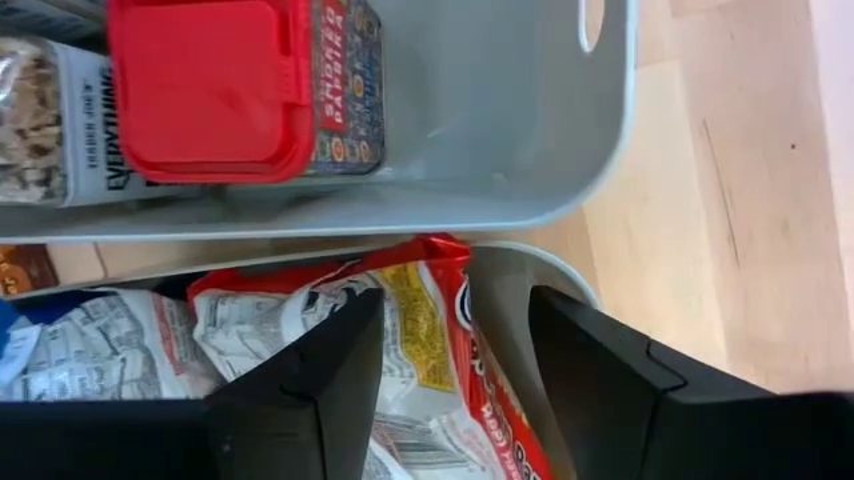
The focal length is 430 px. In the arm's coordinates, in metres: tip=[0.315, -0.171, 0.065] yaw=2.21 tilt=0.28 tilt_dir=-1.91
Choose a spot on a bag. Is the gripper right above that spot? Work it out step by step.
Bag: pixel (416, 327)
Where the gripper would land: (465, 309)
Error right in the picture: about -0.011 m
Error up in the picture: about -0.004 m
Picture right, in the arm's axes = (cos(yaw), sin(yaw)) = (cos(2.21), sin(2.21)) = (-0.597, 0.803)
Picture up, in the arm's axes = (-sin(yaw), cos(yaw)) = (-0.803, -0.597)
Move = error right * picture right + error up * picture up = -0.011 * (-0.597, 0.803) + (-0.004) * (-0.803, -0.597) = (0.010, -0.006) m
Target = tip + move = (0.315, -0.171) + (0.010, -0.006) = (0.325, -0.177) m
Length of the move = sqrt(0.010^2 + (-0.006)^2) = 0.012 m
Lined up (within 0.02 m)? 0.012 < 0.02, so yes
